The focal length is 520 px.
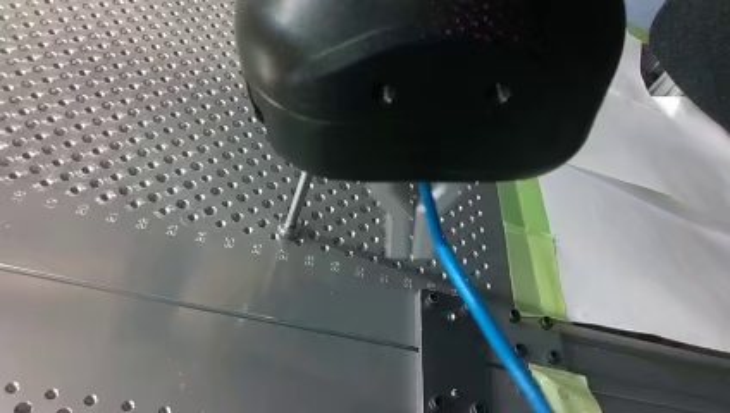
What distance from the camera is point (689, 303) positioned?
51.1cm

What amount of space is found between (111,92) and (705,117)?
0.806 m

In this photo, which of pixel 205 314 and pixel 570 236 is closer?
pixel 205 314

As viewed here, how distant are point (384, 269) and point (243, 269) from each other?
0.358 ft

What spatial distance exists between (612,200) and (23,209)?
1.787ft

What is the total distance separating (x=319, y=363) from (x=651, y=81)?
80.1 cm

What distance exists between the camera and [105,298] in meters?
0.328

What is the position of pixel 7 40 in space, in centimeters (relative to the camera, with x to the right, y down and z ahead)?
(-30.0, -15.1, 43.0)

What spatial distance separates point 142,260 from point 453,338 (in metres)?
0.226

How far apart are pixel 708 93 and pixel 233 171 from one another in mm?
720

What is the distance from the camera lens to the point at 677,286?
52.3 centimetres

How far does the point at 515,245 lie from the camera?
0.477 m

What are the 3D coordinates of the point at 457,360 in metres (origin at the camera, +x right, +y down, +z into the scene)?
(0.062, 0.100, 0.378)

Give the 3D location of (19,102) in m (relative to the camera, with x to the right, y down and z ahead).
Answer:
(-0.268, -0.092, 0.399)

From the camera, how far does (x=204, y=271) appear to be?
14.21 inches

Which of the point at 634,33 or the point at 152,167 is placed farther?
the point at 634,33

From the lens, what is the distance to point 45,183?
0.365 meters

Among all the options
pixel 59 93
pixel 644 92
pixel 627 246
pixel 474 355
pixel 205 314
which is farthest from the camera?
pixel 644 92

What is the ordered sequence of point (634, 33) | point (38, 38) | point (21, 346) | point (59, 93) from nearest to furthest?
point (21, 346) < point (59, 93) < point (38, 38) < point (634, 33)

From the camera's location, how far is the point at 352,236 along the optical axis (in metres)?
0.426

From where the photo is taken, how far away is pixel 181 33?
0.506m

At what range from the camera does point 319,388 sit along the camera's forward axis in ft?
1.106

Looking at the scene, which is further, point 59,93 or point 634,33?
point 634,33
